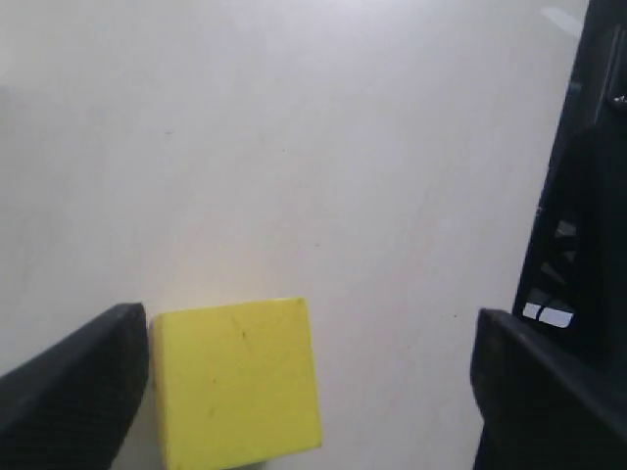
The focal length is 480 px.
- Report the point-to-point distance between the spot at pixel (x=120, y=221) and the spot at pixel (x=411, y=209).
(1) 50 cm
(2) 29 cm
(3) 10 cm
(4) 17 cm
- 4
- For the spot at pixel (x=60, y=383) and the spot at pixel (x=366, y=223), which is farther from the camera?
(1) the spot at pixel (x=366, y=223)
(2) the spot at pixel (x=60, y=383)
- 1
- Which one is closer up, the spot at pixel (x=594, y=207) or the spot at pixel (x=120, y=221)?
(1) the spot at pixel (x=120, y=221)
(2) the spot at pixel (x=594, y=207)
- 1
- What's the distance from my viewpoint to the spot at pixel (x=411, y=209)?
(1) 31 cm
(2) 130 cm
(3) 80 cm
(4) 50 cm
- 1
